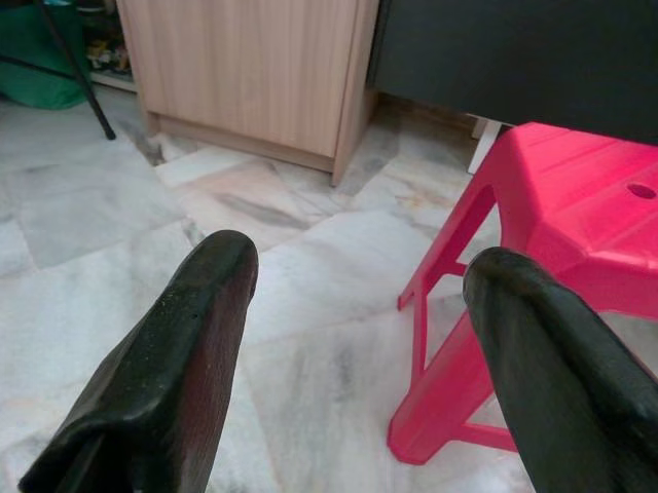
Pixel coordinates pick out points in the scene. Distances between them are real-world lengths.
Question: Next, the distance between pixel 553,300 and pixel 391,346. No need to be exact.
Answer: 73 centimeters

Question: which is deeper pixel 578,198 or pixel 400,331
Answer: pixel 400,331

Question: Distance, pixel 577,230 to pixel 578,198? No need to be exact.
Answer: 6 centimeters

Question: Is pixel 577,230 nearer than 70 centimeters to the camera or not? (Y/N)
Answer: Y

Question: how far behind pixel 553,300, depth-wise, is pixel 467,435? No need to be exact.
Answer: 49 centimeters

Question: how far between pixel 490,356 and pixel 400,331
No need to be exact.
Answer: 73 centimeters

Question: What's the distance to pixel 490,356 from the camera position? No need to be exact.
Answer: 9 centimeters

